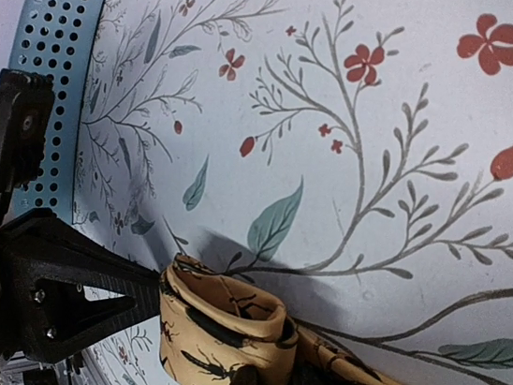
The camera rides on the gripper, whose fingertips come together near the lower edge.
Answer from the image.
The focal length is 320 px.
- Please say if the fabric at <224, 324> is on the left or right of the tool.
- My answer: left.
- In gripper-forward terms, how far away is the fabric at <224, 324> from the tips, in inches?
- I'd say 0.2 in.
